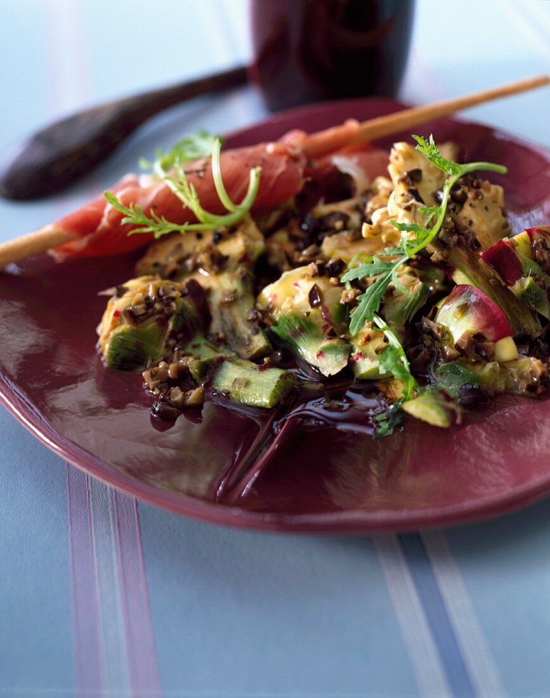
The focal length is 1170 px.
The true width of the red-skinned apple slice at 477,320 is 2.0cm.
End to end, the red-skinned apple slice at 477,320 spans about 3.3cm.
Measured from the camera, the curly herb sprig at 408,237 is 45.5cm away.
